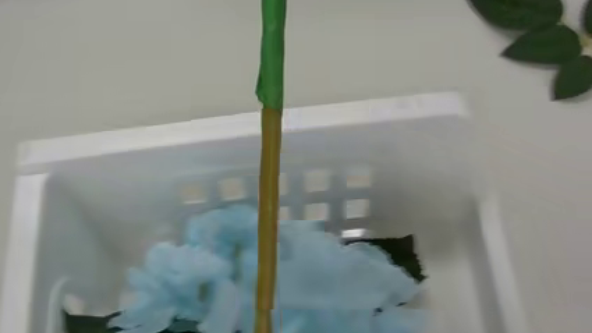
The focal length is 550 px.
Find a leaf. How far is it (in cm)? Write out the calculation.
Position in the image: (507, 4)
Edges: (474, 6), (562, 6)
Size in pixels = 562 - 474 = 88 px
Physical size ~ 6.6 cm
Distance from the camera = focal length * physical size / size in pixels = 550 * 6.6 / 88 = 41.2 cm
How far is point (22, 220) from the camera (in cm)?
28.7
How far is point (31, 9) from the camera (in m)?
0.504
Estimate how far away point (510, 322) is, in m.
0.312
